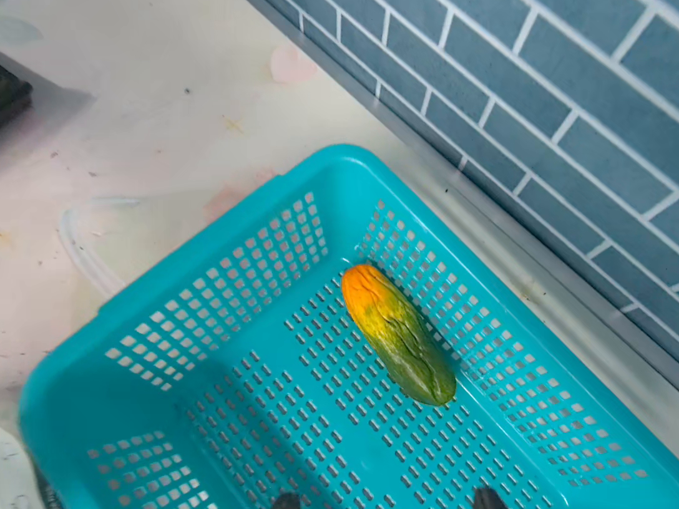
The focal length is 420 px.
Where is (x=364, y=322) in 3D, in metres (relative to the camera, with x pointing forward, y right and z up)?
(0.330, 0.022, -0.051)

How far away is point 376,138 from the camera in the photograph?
0.446 m

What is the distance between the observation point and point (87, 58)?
0.474 m

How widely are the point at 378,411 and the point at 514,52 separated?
28.8cm

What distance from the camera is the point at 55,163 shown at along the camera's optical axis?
0.427 m

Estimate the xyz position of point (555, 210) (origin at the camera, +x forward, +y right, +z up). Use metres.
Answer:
(0.382, 0.205, 0.038)

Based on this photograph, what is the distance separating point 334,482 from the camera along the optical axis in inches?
12.76

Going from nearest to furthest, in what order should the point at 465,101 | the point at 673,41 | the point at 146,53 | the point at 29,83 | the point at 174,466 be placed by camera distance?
the point at 673,41 < the point at 174,466 < the point at 465,101 < the point at 29,83 < the point at 146,53

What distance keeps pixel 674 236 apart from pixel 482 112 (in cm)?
18.3

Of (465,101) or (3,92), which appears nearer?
(465,101)

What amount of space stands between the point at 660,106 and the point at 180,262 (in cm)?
32.5

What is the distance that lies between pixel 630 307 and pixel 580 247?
7.4cm

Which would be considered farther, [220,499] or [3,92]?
[3,92]

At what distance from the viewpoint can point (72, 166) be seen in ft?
1.397

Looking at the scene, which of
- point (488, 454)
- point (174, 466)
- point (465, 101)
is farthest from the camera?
point (465, 101)

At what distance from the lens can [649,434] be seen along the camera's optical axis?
24.1cm

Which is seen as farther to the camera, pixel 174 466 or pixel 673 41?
pixel 174 466

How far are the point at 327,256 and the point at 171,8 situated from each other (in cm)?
33.6

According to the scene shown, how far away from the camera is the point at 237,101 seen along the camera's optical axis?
45.9 cm

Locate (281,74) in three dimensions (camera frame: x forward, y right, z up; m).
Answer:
(0.475, -0.060, 0.182)

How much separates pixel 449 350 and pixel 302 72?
12.63 inches

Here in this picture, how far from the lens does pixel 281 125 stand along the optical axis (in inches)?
17.71

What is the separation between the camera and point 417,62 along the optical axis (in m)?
0.407
